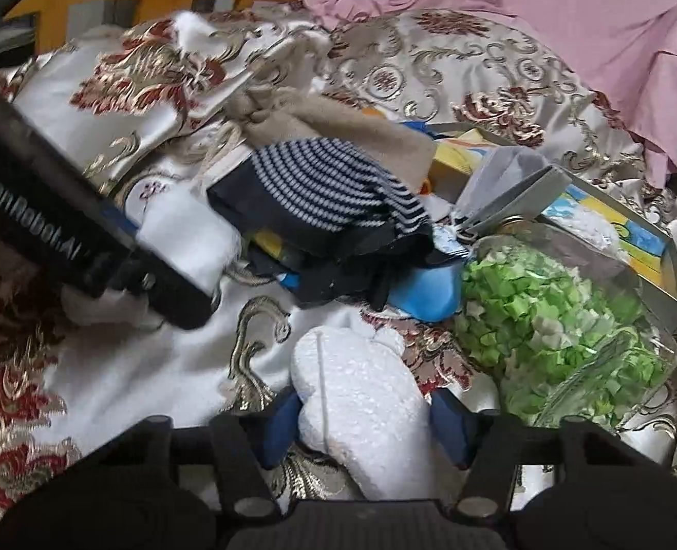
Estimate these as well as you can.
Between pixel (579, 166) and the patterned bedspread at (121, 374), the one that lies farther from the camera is pixel (579, 166).
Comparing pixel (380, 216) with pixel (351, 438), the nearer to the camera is pixel (351, 438).
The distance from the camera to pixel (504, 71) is 22 inches.
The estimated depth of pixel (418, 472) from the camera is 5 inches.
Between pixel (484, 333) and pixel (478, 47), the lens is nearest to pixel (484, 333).
